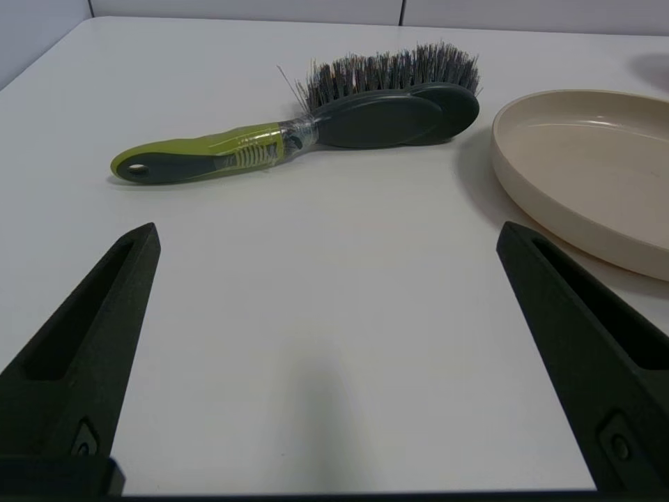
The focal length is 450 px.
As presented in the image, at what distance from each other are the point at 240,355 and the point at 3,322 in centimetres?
12.1

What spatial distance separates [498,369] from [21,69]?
1.696ft

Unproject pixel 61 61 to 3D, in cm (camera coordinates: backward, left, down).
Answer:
(-46.3, 29.4, -20.4)

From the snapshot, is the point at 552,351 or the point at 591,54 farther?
the point at 591,54

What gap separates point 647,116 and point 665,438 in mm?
407

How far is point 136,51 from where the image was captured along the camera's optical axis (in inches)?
19.32

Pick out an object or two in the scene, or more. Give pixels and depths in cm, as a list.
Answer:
- green handle (199, 153): 29.5 cm

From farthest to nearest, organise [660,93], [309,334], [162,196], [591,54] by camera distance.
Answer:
[591,54] → [660,93] → [162,196] → [309,334]

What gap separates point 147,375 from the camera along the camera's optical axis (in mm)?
196

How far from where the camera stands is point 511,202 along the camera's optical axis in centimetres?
31.8

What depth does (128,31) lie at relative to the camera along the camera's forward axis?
1.777ft

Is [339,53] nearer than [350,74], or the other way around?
[350,74]

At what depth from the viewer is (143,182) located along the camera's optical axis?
29.6cm

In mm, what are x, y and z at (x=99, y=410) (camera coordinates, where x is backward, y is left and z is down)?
(-77, 42, 29)

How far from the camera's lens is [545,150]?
1.188 ft

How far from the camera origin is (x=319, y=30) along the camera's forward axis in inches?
22.69

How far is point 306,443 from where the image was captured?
7.08 inches

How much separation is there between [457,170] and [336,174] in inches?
3.62
